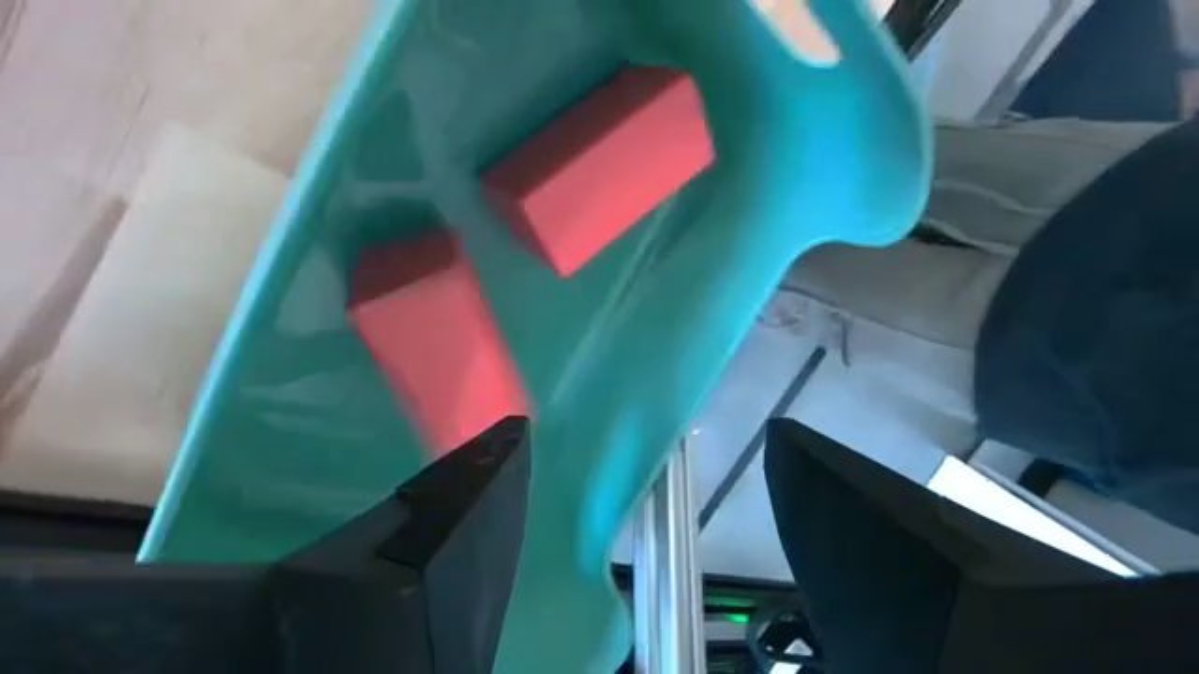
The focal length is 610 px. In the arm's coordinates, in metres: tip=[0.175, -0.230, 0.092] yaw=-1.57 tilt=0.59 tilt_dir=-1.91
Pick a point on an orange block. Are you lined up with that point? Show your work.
Orange block: pixel (572, 188)
Where the gripper would land: (483, 283)
Error right in the picture ≈ 0.025 m
Error up in the picture ≈ 0.025 m
Picture right, in the arm's axes = (cos(yaw), sin(yaw)) = (cos(-1.57), sin(-1.57)) = (0.001, -1.000)
Picture up, in the arm's axes = (-sin(yaw), cos(yaw)) = (1.000, 0.001)
Move = error right × picture right + error up × picture up = 0.025 × (0.001, -1.000) + 0.025 × (1.000, 0.001) = (0.025, -0.025) m
Goal = tip + move = (0.175, -0.230) + (0.025, -0.025) = (0.200, -0.255) m
Distance to move = √(0.025² + (-0.025)²) = 0.035 m
Lined up (within 0.02 m)? 0.035 ≥ 0.02, so no
